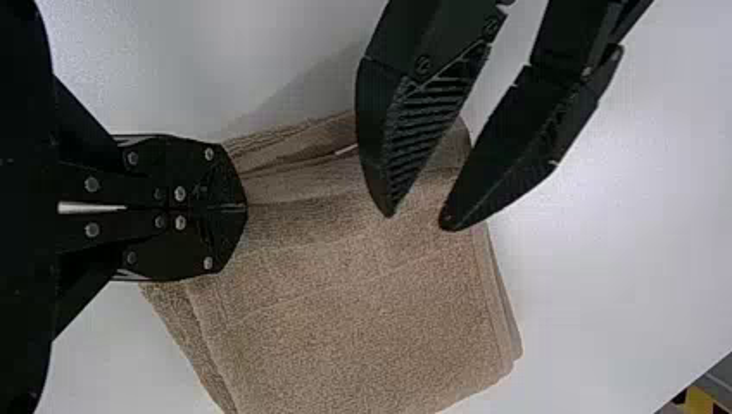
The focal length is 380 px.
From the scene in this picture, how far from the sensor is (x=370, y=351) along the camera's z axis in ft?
0.75

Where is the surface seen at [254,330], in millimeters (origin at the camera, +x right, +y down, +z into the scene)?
(-67, 72, 215)

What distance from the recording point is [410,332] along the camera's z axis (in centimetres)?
23.3

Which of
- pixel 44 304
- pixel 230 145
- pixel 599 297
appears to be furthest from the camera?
pixel 599 297

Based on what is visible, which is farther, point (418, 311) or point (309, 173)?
point (418, 311)

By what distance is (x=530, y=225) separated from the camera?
274mm

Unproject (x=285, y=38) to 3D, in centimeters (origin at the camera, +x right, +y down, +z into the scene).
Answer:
(-4.4, -8.5, 19.1)

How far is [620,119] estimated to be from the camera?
0.886 ft

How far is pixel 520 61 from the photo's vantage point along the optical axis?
23.3cm

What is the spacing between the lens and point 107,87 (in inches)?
6.89

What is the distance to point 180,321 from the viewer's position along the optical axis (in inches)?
7.63

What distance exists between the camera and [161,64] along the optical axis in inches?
7.03

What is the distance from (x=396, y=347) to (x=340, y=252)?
74mm

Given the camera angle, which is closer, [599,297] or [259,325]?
[259,325]

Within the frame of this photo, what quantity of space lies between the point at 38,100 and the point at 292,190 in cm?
10.6

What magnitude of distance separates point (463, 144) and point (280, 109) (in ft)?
0.34

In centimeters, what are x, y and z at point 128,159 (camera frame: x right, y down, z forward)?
(-8.4, -1.6, 12.8)

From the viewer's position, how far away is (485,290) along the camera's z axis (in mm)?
238

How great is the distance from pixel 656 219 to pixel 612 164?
3.14 inches

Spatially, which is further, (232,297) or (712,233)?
(712,233)

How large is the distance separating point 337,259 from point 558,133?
0.13 meters

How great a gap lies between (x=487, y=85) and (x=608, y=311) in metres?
0.24

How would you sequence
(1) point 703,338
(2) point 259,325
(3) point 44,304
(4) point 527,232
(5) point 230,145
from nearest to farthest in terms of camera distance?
(3) point 44,304 → (5) point 230,145 → (2) point 259,325 → (4) point 527,232 → (1) point 703,338
